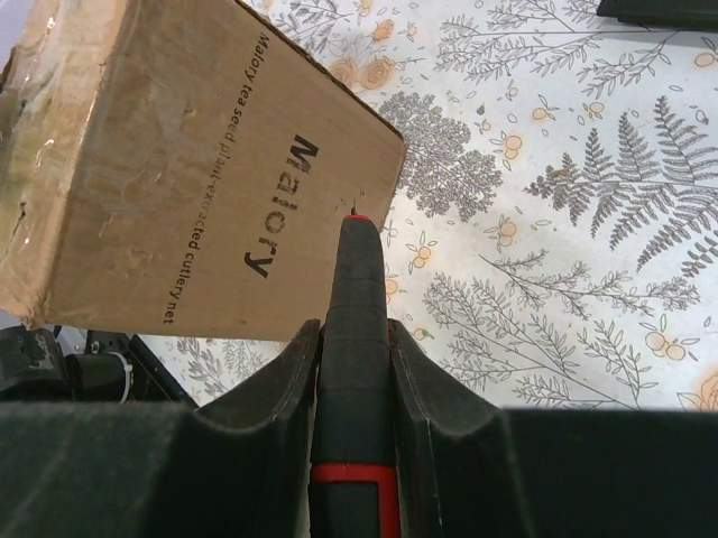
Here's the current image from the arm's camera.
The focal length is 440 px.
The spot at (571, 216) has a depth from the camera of two hundred seventy millimetres.
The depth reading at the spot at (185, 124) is one hundred ninety-two millimetres.
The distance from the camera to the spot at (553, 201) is two hundred seventy-seven millimetres.
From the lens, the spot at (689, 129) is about two hundred forty-three millimetres away.
